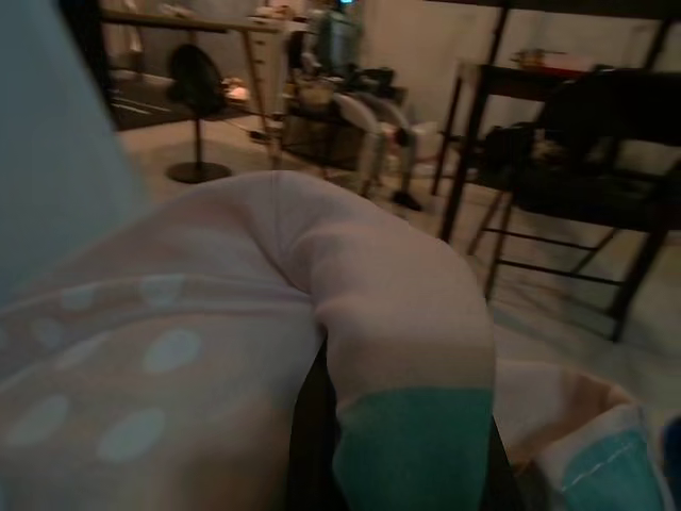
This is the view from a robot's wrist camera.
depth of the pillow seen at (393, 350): 6.3cm
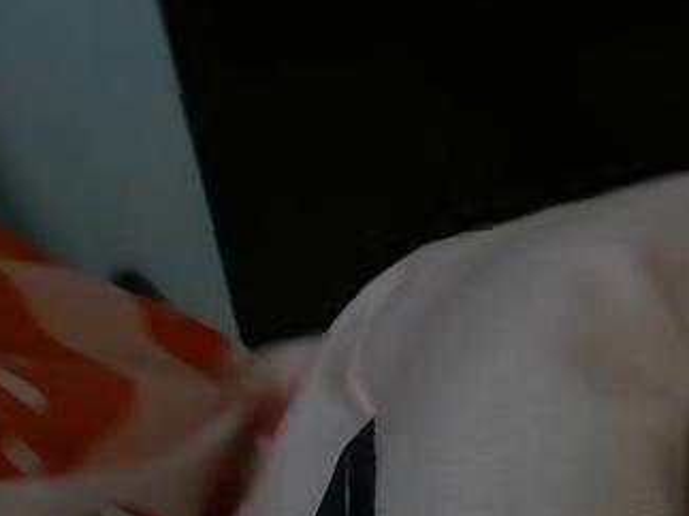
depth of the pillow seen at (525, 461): 6.9cm
